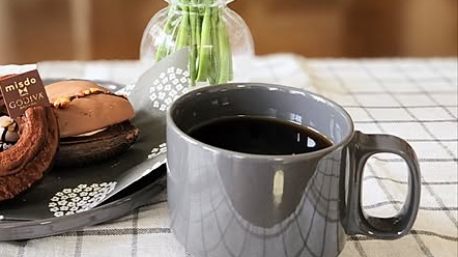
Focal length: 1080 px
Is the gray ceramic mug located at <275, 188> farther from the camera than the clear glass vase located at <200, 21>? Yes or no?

No

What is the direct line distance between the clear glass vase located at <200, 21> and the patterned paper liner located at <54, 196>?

The distance is about 169 millimetres.

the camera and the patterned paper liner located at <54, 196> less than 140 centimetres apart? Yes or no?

Yes

